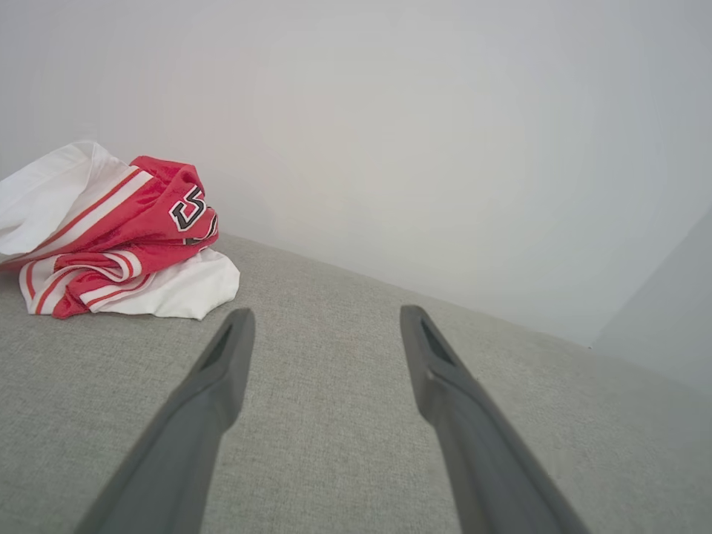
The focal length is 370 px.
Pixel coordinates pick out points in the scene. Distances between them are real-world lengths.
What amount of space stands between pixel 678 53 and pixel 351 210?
533mm

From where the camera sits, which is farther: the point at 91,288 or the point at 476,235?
the point at 476,235

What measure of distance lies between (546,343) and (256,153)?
1.518ft

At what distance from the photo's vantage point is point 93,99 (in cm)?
46.7

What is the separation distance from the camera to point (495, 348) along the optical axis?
390mm

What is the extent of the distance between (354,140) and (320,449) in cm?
43.2

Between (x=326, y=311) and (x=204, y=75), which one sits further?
(x=204, y=75)

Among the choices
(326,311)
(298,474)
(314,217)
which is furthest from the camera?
(314,217)

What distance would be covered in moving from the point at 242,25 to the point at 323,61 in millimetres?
112

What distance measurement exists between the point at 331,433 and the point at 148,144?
486 mm

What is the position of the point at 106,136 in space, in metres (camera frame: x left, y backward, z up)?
(0.363, -0.494, 0.190)

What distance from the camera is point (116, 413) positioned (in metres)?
0.21

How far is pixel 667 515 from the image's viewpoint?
281mm

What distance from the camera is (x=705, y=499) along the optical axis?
308 millimetres

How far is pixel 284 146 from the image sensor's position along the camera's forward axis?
0.53 meters

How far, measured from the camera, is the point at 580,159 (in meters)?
0.59

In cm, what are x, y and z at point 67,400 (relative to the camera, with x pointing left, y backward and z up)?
(17.6, -20.8, -8.2)

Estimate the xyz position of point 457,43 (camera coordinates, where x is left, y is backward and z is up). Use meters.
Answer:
(-0.137, -0.487, 0.304)

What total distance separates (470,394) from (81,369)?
10.22 inches

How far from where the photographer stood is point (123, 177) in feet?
0.93

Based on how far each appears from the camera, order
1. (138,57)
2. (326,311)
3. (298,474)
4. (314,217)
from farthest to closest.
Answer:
(314,217) > (138,57) > (326,311) > (298,474)

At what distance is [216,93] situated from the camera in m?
0.48

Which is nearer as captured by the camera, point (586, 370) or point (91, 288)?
point (91, 288)
